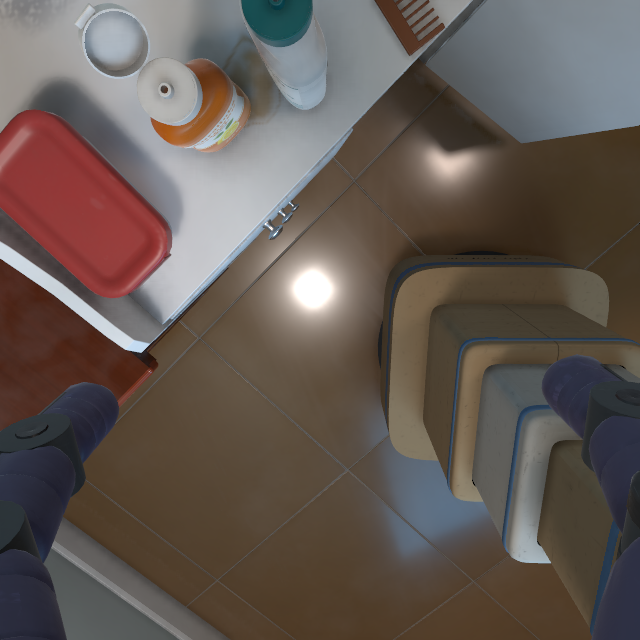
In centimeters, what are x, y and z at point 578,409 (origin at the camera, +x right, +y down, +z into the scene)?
(6.2, 2.1, 11.5)

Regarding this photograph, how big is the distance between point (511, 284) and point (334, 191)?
0.492m

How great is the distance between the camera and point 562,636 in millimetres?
1673

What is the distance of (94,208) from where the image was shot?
438 millimetres

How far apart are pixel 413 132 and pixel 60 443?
4.053 feet

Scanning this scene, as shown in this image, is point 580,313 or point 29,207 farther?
point 580,313

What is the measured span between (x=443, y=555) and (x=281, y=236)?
1151mm

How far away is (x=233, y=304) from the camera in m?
1.333

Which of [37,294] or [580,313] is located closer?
[37,294]

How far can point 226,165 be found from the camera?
0.488 meters

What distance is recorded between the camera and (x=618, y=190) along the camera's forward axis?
124.1 centimetres

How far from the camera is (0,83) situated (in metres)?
0.467

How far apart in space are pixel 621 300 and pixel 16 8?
1433 mm

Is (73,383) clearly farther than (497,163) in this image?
No

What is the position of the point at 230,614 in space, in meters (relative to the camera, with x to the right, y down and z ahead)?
(-0.306, 1.006, 1.651)

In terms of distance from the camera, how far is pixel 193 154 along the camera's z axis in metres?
0.485

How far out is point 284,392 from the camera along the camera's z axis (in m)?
1.409

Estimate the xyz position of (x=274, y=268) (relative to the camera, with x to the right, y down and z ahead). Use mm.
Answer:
(-123, -139, 1303)

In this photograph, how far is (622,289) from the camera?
131.7 cm

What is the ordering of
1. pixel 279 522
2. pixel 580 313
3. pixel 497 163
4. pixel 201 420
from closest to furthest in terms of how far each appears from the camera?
pixel 580 313, pixel 497 163, pixel 201 420, pixel 279 522

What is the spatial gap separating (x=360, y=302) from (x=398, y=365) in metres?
0.239

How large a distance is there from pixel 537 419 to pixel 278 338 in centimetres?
80.5

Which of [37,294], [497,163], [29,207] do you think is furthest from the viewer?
[497,163]
